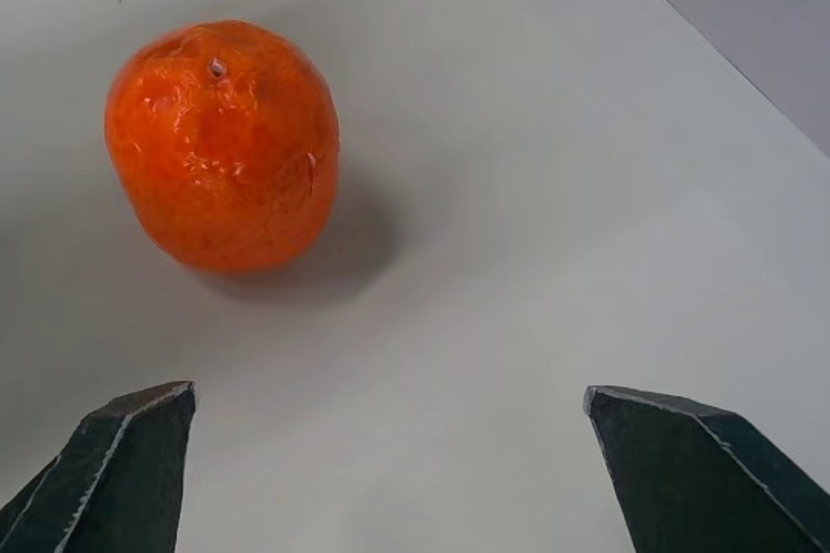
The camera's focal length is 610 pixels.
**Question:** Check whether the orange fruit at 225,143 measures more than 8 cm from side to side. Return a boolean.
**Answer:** false

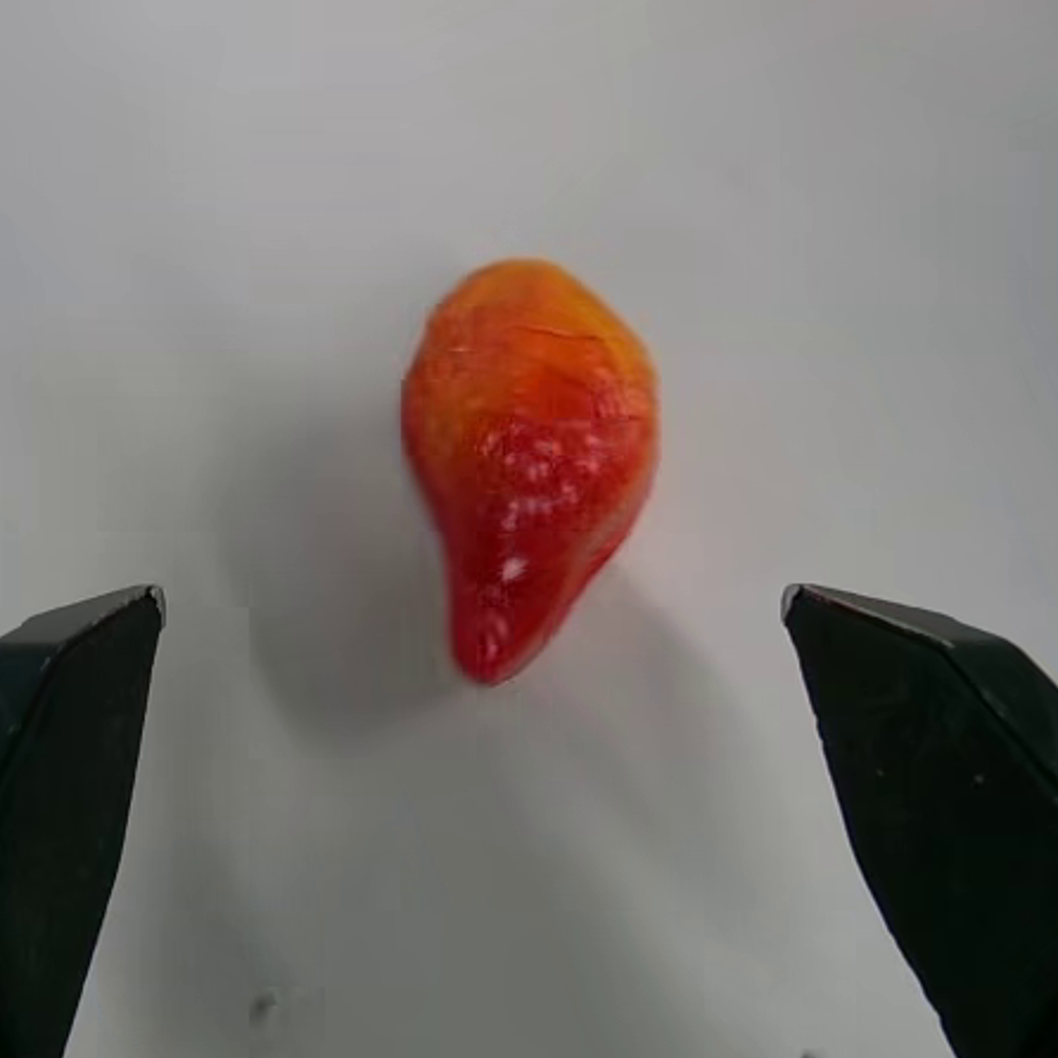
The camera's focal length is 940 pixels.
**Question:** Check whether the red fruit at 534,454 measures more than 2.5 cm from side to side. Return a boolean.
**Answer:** true

